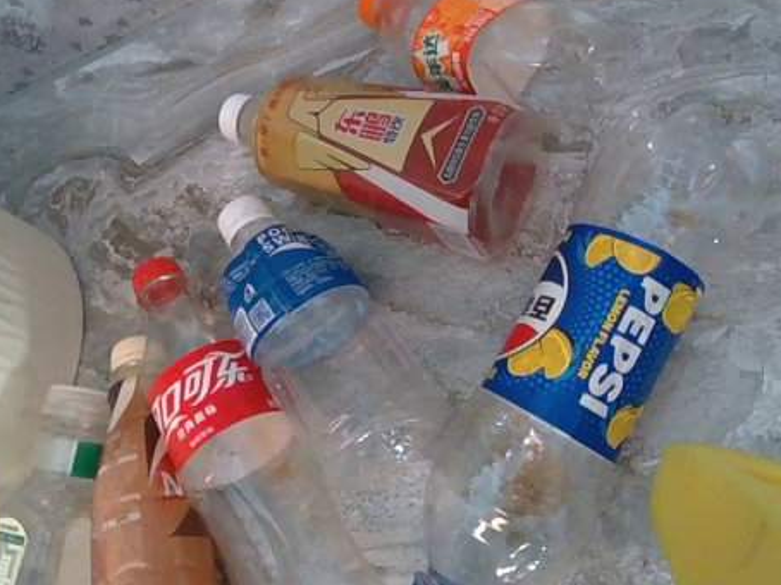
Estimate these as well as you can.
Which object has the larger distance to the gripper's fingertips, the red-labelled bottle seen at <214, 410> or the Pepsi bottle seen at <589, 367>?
the red-labelled bottle

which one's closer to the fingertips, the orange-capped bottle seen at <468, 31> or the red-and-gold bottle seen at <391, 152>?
the red-and-gold bottle

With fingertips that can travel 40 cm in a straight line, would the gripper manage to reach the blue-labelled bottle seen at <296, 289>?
yes

